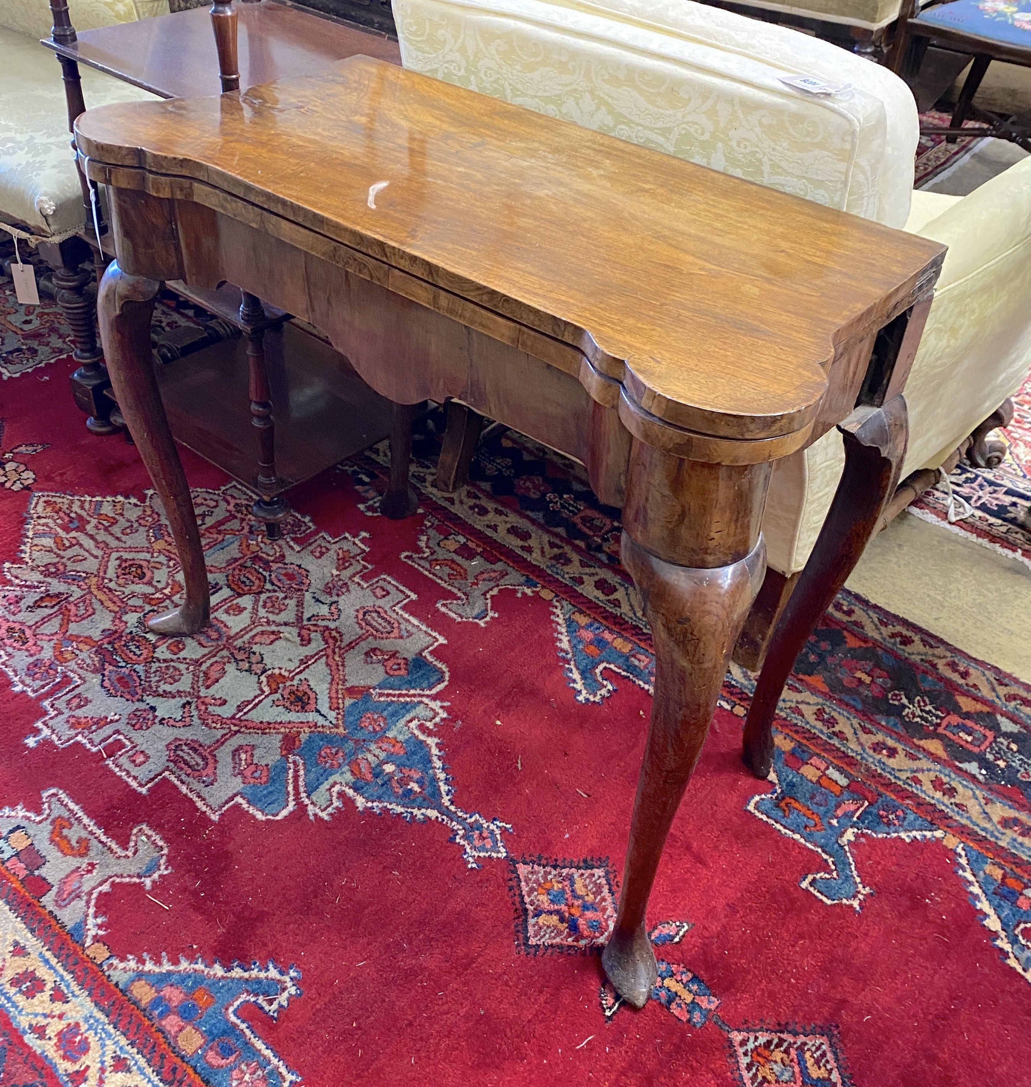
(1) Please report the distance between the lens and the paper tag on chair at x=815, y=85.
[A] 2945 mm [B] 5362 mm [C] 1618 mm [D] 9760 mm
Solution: C
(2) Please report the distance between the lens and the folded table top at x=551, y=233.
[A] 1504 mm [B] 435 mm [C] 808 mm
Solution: A
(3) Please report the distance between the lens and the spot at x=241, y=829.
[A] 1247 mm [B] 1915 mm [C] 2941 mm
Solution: B
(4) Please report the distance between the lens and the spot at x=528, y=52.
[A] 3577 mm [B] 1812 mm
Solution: B
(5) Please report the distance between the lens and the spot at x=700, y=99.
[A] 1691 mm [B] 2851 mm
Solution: A
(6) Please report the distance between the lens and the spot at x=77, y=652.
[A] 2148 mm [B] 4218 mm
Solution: A
